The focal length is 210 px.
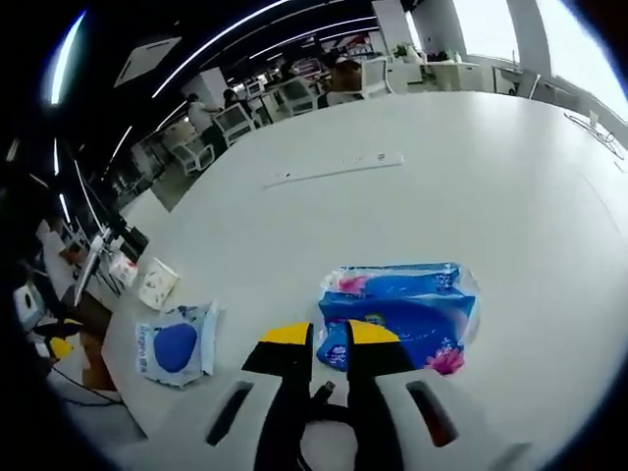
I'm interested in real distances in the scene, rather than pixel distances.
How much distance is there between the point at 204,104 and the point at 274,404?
12.714 ft

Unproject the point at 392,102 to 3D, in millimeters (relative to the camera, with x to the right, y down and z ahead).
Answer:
(250, -455, 611)

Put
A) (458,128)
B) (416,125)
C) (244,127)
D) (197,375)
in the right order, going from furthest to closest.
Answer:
(244,127), (416,125), (458,128), (197,375)

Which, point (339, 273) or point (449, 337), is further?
point (339, 273)

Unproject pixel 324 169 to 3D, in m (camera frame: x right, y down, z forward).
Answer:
(0.003, -0.119, 0.396)

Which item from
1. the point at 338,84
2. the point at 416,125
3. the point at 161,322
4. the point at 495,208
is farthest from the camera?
the point at 338,84

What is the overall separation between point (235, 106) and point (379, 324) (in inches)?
114.85

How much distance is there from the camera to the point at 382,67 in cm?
166.5

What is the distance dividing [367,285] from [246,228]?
241mm

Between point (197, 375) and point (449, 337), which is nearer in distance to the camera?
point (449, 337)

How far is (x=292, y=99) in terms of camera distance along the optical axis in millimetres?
2327

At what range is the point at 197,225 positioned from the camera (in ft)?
1.406

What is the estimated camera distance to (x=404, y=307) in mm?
150

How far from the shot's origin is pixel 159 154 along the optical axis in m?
3.858

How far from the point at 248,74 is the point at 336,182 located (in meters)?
3.770

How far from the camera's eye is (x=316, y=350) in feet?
0.557

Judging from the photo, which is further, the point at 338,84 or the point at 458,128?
the point at 338,84

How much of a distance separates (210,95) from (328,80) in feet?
11.056

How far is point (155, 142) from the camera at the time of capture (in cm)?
367.2

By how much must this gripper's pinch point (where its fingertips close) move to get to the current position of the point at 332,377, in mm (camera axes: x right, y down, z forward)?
(-3, 74, 21)

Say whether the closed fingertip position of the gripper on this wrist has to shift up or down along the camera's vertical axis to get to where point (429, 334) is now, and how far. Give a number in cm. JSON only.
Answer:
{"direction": "down", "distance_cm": 3.0}

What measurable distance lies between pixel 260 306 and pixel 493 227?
296mm

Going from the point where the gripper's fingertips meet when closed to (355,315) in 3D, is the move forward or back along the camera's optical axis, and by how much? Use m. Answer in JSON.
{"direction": "forward", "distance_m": 0.038}

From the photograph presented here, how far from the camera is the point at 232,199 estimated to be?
0.448 meters

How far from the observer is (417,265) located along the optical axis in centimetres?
19.4

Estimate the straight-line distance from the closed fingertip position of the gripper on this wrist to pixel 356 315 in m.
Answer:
0.045

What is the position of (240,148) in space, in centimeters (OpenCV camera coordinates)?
(-34.9, -34.5, 78.8)
